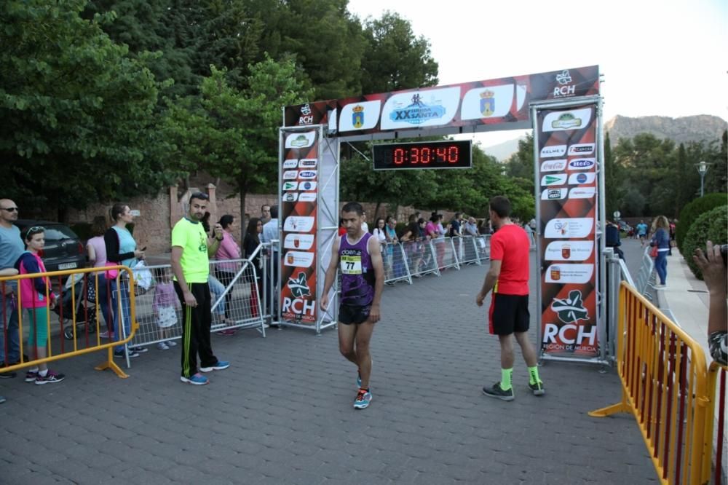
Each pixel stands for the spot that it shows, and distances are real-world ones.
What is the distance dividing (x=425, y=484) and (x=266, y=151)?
572 inches

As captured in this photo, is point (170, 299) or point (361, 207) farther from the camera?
point (170, 299)

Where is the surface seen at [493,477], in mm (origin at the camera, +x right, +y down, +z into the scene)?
(859, 1560, 3598)

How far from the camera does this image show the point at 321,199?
835cm

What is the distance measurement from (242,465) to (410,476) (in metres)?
1.18

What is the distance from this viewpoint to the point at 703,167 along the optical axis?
105ft

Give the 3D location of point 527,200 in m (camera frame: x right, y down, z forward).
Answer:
(10.59, -2.71, 35.09)

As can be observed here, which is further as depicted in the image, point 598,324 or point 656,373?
point 598,324

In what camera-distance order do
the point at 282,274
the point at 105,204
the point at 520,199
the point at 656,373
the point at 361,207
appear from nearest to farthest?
1. the point at 656,373
2. the point at 361,207
3. the point at 282,274
4. the point at 105,204
5. the point at 520,199

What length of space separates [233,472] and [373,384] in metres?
2.18

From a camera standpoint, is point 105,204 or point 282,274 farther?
point 105,204

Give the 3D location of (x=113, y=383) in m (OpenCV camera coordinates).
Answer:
(-2.62, 1.47, 5.66)

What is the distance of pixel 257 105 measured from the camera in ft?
53.3

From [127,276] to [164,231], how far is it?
19.4 meters

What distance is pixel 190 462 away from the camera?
385 centimetres

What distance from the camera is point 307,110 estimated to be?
332 inches

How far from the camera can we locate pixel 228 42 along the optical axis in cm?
2853

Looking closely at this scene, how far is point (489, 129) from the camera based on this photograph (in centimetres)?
728

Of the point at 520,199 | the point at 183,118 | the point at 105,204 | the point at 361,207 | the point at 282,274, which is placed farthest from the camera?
the point at 520,199

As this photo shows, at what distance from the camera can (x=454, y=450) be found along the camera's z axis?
4016 mm

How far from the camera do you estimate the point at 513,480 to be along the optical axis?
3.56 meters

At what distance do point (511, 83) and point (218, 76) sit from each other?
43.5 feet

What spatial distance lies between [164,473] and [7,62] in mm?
7646
